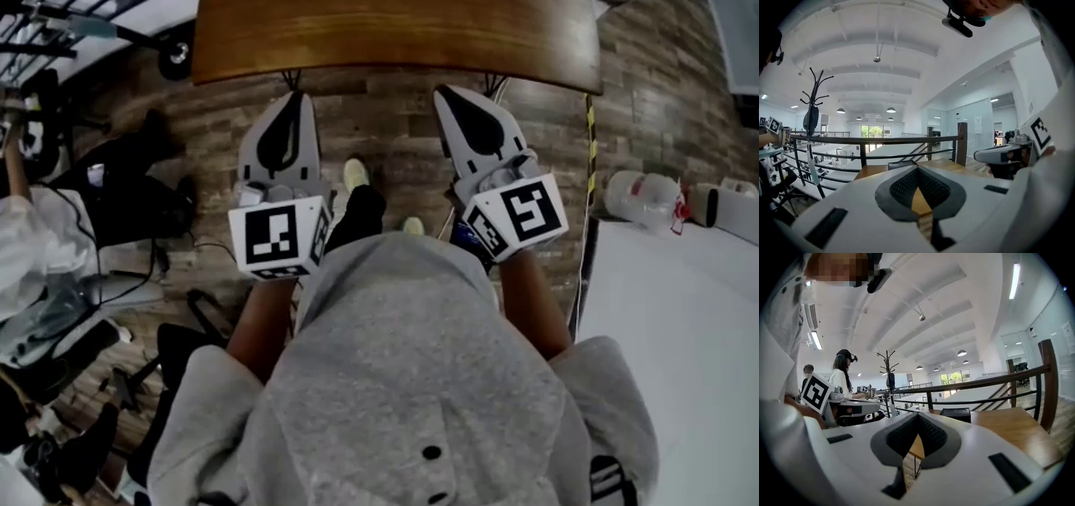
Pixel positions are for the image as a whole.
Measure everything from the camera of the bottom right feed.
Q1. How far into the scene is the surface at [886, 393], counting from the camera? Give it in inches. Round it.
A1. 77

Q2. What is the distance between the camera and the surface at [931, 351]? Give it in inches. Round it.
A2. 230

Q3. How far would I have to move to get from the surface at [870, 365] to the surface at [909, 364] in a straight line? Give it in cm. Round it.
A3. 321

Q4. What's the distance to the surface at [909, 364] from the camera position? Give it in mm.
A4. 6289

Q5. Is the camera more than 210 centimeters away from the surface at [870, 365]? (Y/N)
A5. Y

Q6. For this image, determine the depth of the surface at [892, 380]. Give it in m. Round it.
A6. 1.18

